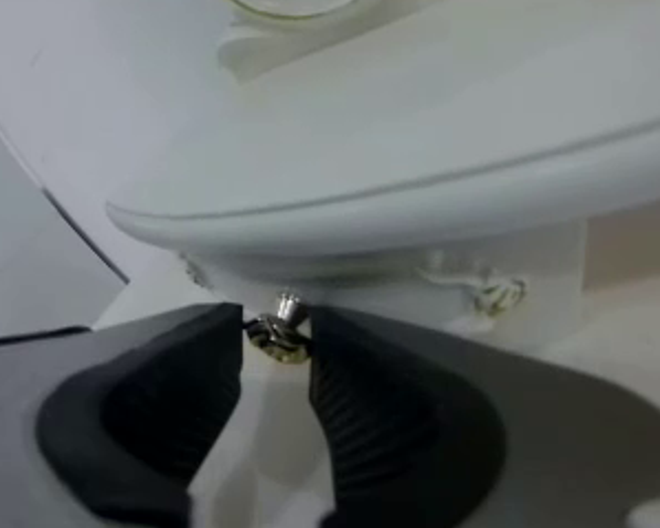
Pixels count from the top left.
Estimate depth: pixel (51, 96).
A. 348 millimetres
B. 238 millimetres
A

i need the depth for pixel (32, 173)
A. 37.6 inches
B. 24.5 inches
B

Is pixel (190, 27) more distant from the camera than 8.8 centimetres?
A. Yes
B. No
A

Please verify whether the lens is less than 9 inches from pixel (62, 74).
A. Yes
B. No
B

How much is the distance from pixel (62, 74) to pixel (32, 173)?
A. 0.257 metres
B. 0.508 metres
B

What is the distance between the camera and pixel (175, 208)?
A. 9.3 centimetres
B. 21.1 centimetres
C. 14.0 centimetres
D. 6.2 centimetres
A

